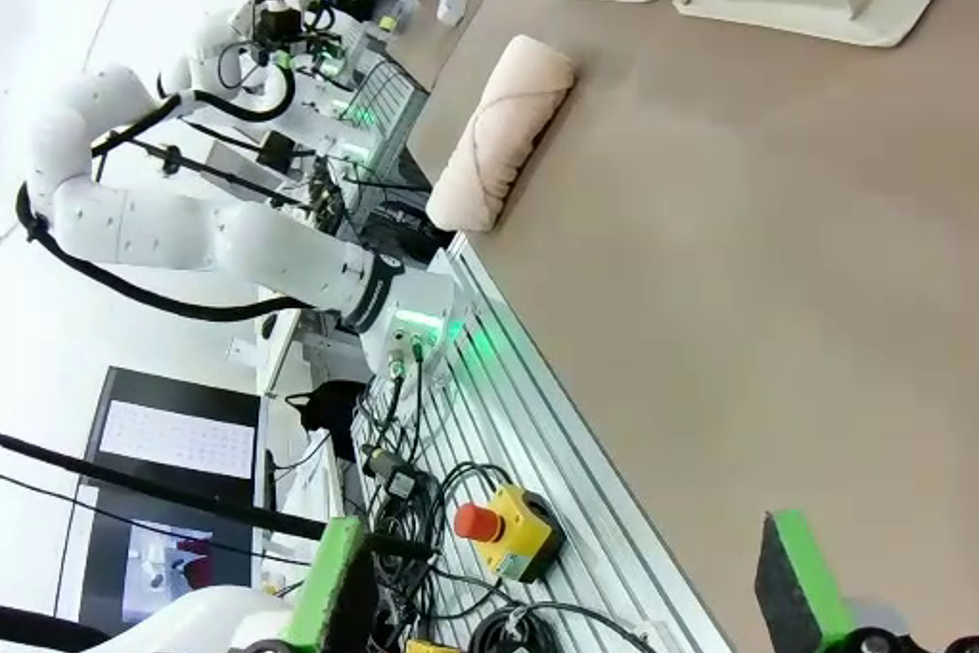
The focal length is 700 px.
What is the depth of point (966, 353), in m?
0.292
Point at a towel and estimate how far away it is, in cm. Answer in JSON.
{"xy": [531, 77], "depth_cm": 66.1}
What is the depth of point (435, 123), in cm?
104.7
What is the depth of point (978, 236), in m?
0.301
